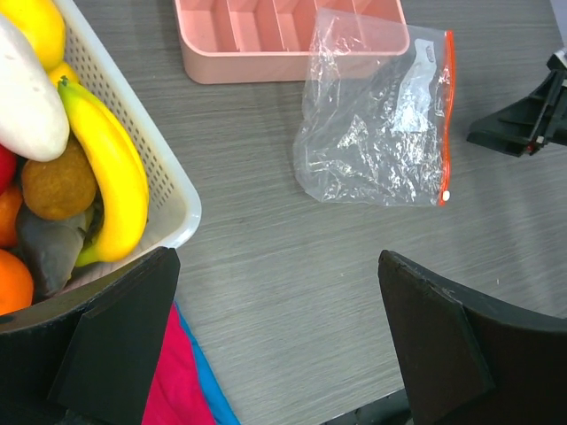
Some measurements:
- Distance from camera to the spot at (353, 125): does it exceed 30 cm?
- Yes
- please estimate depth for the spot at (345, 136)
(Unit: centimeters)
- The camera is 49.5 cm from the spot at (345, 136).
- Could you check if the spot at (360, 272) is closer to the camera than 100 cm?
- Yes
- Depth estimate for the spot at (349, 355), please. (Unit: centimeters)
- Its depth is about 46.3 cm.
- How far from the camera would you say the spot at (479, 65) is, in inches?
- About 25.0 in from the camera.
